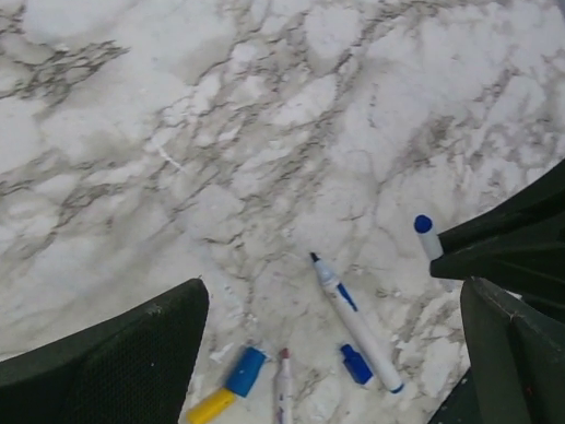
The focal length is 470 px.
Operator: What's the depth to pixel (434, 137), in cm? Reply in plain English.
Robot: The estimated depth of pixel (434, 137) from the camera is 45.1 cm.
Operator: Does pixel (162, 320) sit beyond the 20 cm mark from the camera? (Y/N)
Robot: N
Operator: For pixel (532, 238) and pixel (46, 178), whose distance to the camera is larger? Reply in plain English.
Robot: Of pixel (532, 238) and pixel (46, 178), the one with the larger depth is pixel (46, 178).
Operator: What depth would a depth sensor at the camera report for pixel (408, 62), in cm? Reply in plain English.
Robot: The camera is separated from pixel (408, 62) by 44.7 cm.
